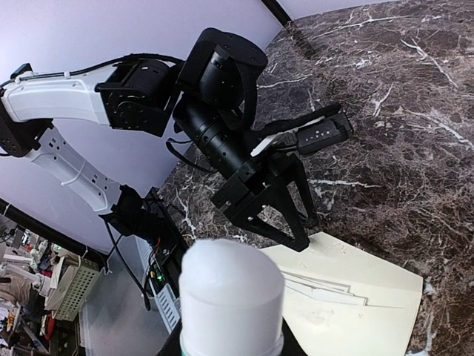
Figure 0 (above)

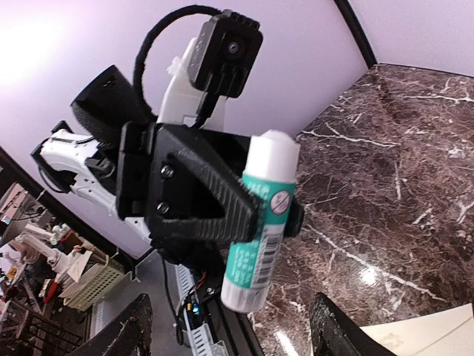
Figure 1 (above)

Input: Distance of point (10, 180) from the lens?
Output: About 59.0 centimetres
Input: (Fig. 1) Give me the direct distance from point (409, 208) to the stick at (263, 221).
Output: About 35.3 centimetres
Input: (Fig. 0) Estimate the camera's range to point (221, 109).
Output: About 24.7 centimetres
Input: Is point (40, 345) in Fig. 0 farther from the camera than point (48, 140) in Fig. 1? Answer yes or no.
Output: Yes
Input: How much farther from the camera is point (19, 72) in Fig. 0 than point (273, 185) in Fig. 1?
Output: 16.1 centimetres
